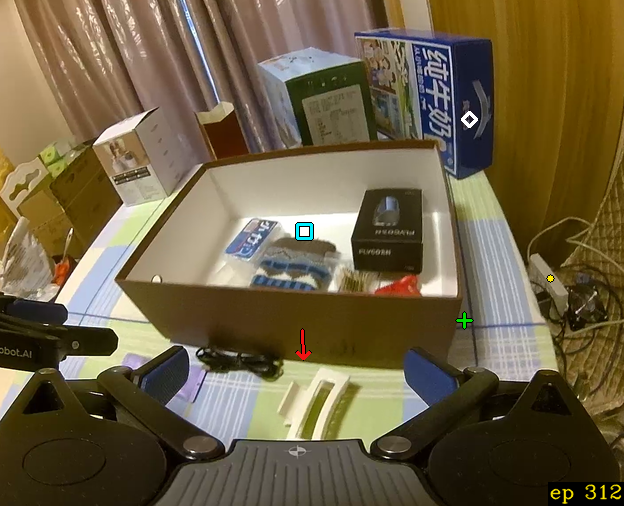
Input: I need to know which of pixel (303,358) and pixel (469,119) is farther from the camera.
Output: pixel (469,119)
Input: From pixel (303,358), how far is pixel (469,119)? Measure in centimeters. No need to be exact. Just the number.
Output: 38
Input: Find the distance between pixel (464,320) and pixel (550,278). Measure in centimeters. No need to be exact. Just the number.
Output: 41
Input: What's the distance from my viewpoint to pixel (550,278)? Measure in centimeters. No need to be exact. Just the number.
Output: 54
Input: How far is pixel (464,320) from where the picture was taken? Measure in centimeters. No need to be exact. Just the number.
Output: 30
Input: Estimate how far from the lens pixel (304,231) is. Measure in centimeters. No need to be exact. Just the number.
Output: 45
